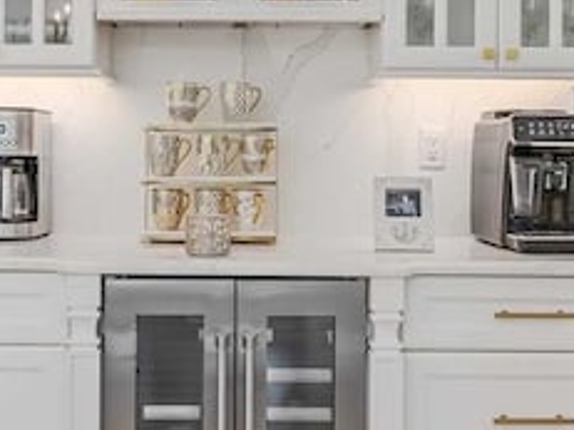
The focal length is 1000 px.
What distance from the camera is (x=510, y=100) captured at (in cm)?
302

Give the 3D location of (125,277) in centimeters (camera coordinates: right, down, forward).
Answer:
(-39, 15, 243)

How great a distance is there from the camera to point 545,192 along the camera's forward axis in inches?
104

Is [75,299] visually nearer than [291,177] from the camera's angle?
Yes

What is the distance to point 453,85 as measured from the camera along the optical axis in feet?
9.85

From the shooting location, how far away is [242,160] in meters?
2.89

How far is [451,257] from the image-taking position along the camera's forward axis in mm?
2580

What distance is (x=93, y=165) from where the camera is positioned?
3.01m

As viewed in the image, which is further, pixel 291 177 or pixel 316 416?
pixel 291 177

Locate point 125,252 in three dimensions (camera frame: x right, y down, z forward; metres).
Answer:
(-0.42, 0.09, 2.58)

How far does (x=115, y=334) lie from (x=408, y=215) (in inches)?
32.6

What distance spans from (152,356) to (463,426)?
0.77 metres

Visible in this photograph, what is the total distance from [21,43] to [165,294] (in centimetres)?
81

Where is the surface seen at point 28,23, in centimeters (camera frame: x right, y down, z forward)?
(-70, -52, 266)

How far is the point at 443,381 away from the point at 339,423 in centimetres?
27

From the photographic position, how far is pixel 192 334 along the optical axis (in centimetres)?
244

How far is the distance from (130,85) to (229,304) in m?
0.89

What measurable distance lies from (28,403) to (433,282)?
40.6 inches

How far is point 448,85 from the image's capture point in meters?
3.00

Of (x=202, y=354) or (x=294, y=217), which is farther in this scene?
(x=294, y=217)

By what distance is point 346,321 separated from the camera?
8.05ft
